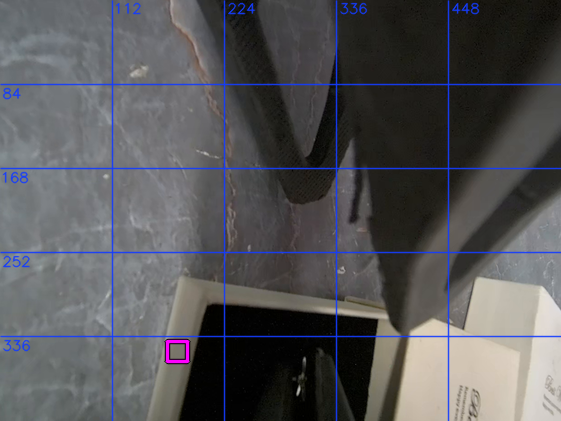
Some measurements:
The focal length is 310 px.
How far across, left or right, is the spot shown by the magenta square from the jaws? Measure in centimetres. 3.5 to the left
